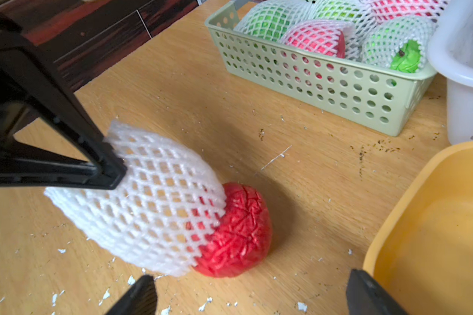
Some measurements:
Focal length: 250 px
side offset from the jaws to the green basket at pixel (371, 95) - 0.121 m right
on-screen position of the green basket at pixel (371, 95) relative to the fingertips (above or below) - above
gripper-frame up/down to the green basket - 0.016 m up
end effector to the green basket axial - 0.181 m
